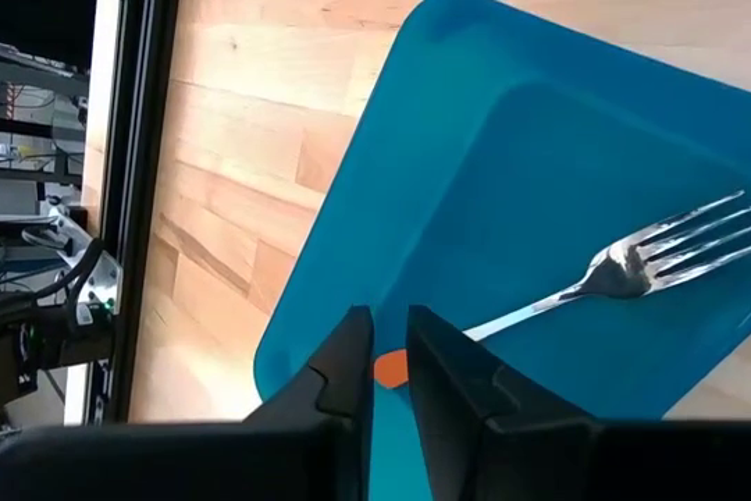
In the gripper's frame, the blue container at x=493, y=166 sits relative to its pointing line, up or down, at 19mm up.
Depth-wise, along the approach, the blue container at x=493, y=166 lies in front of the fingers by 107mm.
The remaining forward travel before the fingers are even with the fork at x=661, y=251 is 56mm.
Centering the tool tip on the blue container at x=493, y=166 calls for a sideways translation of 52mm right.
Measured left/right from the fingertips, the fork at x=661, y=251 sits 101mm right.
